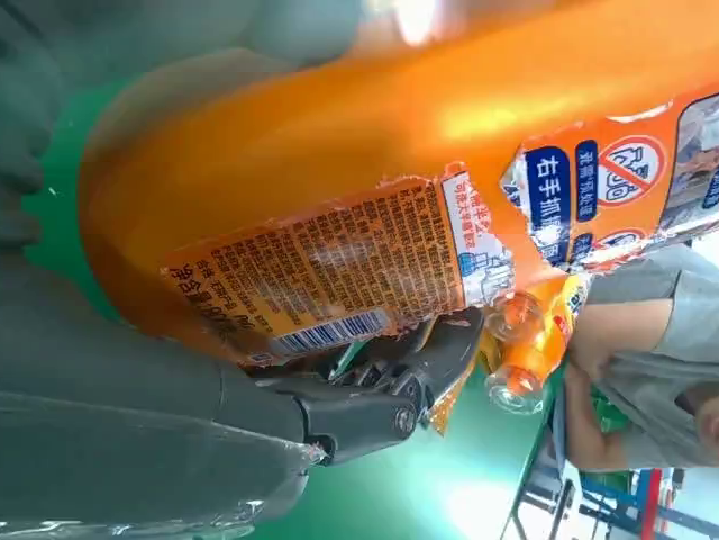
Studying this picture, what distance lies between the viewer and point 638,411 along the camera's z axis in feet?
2.840

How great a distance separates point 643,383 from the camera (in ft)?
2.714

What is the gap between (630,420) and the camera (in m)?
0.914

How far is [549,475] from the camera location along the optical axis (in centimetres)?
86.8

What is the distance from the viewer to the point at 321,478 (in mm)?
345

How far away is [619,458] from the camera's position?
920 mm

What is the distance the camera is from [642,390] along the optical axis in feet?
2.720

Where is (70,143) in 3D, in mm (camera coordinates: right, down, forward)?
(-116, -51, 196)

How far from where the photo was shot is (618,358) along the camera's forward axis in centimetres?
82.7

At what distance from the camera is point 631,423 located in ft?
3.005
